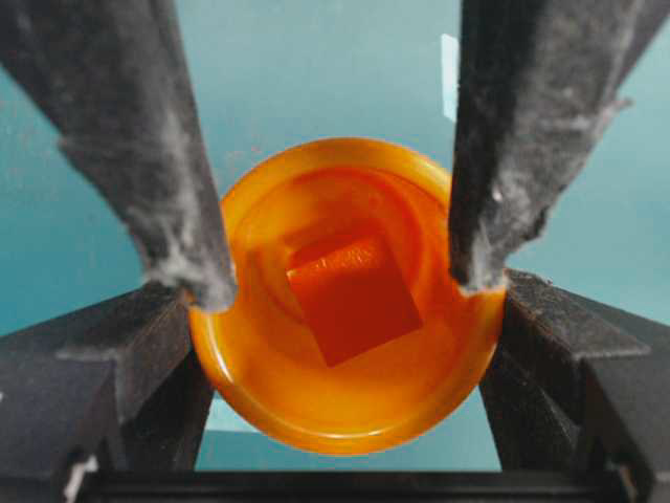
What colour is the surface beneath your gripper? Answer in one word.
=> Teal
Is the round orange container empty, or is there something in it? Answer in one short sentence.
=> It has a reddish-orange block in it.
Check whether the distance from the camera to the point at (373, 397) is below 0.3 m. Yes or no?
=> yes
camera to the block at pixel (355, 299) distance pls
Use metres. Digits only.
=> 0.114
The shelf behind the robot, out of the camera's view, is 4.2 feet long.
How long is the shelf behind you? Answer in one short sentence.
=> The shelf behind me is 4.2 feet long.
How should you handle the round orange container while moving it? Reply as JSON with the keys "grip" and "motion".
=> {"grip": "firm but gentle, without squeezing the rim out of shape", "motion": "slow and level, without tipping"}
